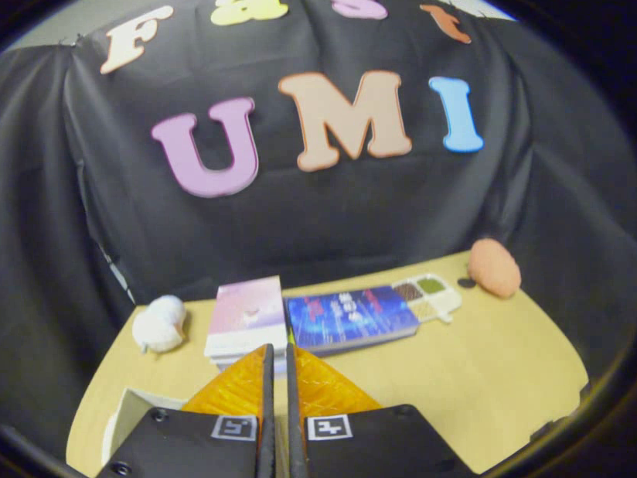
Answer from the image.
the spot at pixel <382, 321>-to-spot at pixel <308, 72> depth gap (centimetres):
8.2
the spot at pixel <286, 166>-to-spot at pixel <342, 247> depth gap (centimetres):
14.5
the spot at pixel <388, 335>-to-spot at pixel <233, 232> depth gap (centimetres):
32.0
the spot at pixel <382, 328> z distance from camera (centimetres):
49.7
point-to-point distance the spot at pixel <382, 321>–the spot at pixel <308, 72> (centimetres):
79.4
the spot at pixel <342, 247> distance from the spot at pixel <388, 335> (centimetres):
43.8
